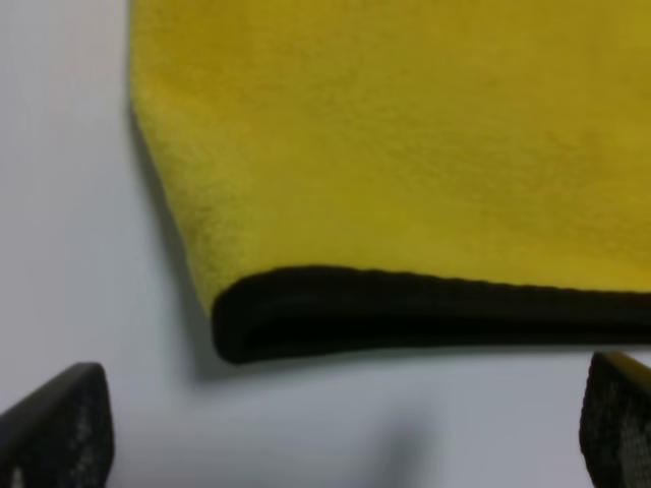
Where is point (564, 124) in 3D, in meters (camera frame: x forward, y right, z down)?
(0.180, 0.070, -0.036)

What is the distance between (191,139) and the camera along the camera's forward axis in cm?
14.1

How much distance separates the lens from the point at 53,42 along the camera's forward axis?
148mm

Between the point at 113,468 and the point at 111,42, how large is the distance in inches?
4.37

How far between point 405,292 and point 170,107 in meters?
0.07

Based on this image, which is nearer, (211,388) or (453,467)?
(211,388)

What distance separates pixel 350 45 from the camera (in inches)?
6.46

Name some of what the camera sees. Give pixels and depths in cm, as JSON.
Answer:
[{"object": "towel", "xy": [427, 310], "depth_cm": 14.3}]

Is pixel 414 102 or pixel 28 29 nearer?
pixel 28 29

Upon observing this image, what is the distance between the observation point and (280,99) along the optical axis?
161 mm

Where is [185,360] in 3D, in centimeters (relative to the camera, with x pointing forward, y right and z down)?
(16.7, -3.7, 3.1)

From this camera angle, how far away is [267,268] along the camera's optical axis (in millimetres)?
125

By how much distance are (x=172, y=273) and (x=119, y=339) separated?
0.071ft

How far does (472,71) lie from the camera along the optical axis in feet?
0.57

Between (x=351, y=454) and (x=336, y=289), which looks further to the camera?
(x=351, y=454)

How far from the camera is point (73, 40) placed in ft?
0.49

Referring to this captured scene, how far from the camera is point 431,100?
171 millimetres

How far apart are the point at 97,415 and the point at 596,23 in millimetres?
167
